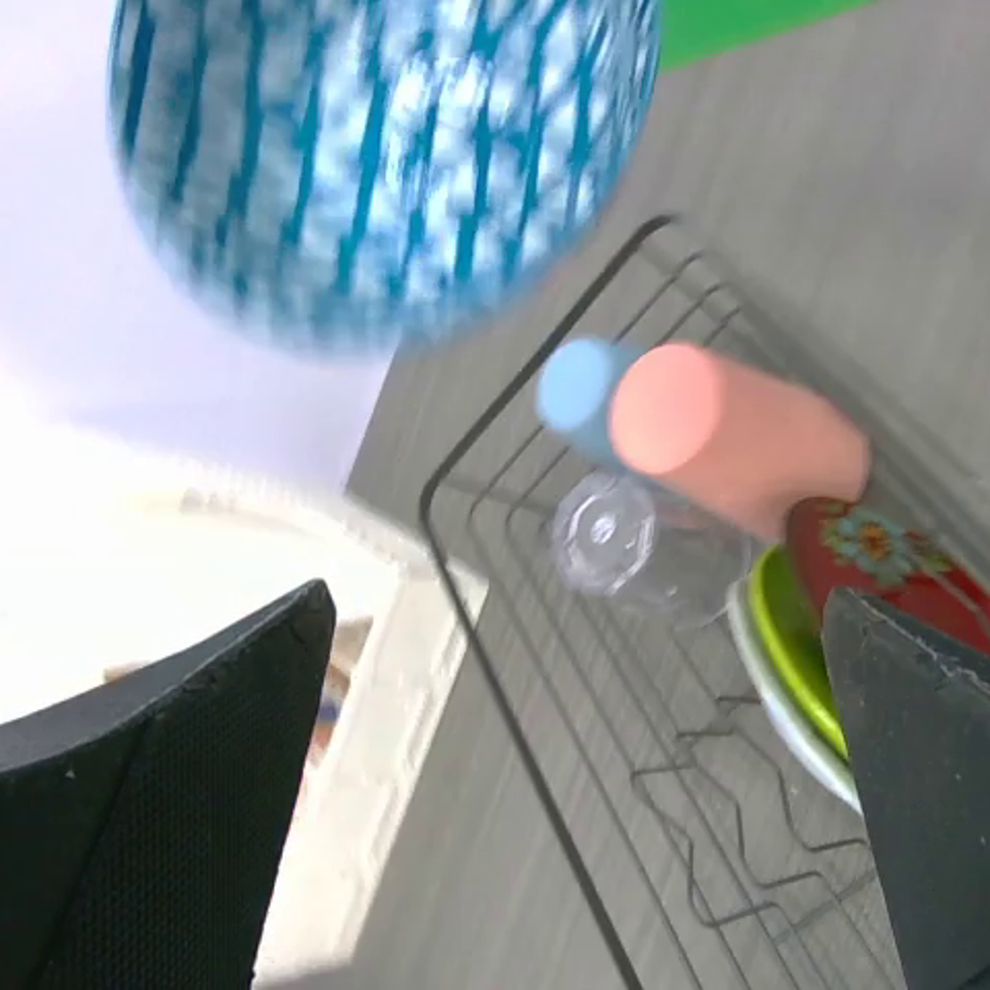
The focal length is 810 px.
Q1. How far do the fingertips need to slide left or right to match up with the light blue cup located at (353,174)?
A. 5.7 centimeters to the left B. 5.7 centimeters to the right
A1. A

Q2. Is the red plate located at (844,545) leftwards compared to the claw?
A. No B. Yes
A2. A

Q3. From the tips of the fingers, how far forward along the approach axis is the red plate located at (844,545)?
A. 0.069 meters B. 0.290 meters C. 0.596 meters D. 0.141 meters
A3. D

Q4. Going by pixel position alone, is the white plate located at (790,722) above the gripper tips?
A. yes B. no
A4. B

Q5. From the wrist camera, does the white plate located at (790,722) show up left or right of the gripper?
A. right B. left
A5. A

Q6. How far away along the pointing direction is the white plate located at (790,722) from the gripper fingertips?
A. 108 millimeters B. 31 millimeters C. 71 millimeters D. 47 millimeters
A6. D

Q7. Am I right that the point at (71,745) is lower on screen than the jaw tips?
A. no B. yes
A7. B

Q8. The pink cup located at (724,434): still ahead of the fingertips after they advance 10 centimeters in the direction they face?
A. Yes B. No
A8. A

